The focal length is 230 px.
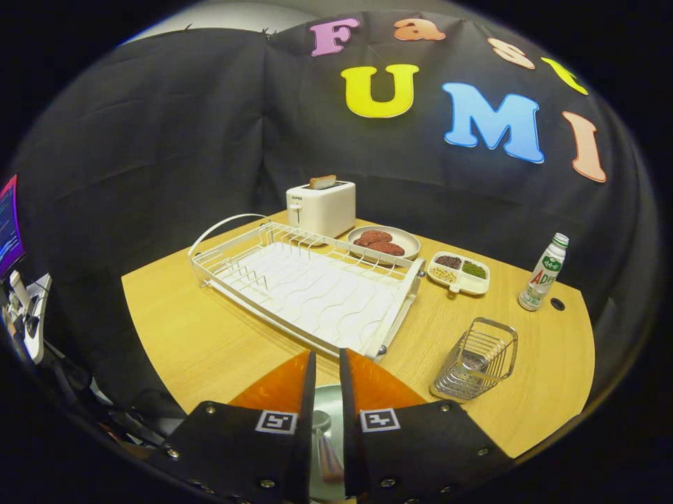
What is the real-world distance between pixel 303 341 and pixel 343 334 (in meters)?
0.07

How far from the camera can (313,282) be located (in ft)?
1.49

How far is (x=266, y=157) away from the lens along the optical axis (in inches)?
39.28

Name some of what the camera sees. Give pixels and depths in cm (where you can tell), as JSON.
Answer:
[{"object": "plate", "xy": [329, 399]}, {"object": "wooden table", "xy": [205, 336], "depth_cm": 31.8}, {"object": "small wire basket", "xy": [478, 360]}, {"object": "spoon", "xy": [324, 444]}, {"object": "white wire dish rack", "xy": [303, 287]}]

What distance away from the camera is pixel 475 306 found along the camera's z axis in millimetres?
393

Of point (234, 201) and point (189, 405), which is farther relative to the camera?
point (234, 201)

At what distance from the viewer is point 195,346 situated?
0.30 meters

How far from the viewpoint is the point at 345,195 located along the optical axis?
0.65 meters

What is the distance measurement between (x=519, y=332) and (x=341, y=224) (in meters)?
0.56

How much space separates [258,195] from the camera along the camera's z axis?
1076 millimetres

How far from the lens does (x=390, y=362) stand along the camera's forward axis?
292mm

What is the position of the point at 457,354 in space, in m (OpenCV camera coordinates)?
(0.147, 0.140, 0.223)

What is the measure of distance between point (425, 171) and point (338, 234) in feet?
1.29

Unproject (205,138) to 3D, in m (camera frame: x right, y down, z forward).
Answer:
(-0.544, -0.558, 0.733)

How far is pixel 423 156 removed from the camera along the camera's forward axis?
0.67 meters

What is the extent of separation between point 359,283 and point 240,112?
3.238 feet

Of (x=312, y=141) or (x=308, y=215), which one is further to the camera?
(x=312, y=141)

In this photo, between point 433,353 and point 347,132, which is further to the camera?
point 347,132
